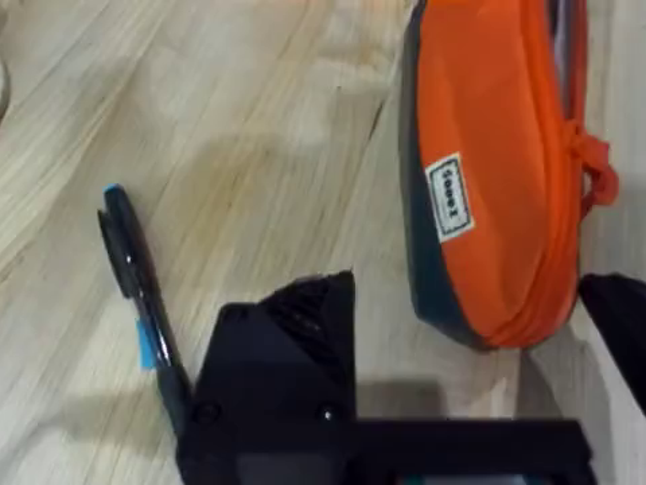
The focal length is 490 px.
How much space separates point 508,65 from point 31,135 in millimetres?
234

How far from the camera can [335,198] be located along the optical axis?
260 mm

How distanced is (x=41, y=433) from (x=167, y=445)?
0.051m

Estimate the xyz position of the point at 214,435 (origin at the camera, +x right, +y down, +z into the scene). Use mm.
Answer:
(-21, 37, 96)

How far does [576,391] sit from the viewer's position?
0.229m

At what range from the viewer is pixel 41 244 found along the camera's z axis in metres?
0.241

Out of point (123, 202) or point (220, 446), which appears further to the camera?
point (123, 202)

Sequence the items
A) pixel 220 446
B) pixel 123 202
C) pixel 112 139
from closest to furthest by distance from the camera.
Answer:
pixel 220 446
pixel 123 202
pixel 112 139

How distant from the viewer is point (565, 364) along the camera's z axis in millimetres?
234

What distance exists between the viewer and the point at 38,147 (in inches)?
10.26

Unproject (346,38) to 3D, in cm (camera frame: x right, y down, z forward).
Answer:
(1.5, -12.6, 30.3)

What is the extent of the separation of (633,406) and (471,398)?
81mm

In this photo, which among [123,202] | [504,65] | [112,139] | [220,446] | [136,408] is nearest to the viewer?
[220,446]

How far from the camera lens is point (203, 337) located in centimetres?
22.9

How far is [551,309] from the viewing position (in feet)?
0.611

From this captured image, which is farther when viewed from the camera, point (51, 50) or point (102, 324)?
point (51, 50)

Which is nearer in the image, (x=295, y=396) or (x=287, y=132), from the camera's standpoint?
(x=295, y=396)

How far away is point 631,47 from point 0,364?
40.5 centimetres

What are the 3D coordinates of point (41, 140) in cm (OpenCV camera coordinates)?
(-14.4, -5.2, 26.2)

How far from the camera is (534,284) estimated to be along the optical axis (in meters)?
0.180

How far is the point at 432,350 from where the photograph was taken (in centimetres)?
23.2

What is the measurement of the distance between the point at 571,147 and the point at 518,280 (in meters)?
0.053

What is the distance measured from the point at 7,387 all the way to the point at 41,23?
202 mm
